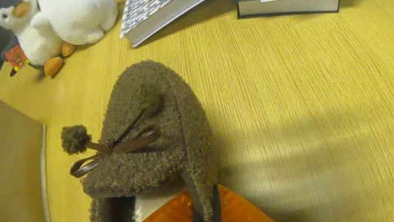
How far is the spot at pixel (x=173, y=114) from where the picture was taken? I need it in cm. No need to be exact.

approx. 15 centimetres

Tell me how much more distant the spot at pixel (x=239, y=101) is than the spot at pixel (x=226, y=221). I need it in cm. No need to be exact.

approx. 18 centimetres

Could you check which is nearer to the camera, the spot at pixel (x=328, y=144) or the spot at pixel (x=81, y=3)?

the spot at pixel (x=328, y=144)

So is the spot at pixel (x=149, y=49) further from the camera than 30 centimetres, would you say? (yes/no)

yes

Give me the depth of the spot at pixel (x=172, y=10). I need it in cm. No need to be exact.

approx. 34 centimetres

